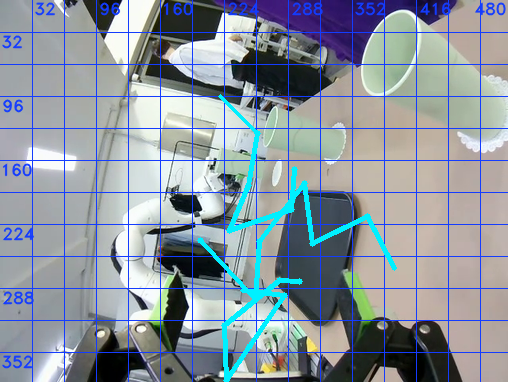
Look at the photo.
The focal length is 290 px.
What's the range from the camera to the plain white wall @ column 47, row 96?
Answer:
2.19 metres
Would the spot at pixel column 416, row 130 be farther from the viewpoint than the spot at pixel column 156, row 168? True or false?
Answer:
false
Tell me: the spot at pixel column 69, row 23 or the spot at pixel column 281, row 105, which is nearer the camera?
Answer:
the spot at pixel column 69, row 23
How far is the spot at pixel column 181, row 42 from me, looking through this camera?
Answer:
4.16 metres
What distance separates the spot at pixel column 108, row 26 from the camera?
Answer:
3.60 metres
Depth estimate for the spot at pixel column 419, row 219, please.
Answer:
0.34 metres
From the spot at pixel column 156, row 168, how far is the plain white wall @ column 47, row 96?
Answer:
2.12 metres
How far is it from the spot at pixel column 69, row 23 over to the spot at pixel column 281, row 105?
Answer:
2.60 metres
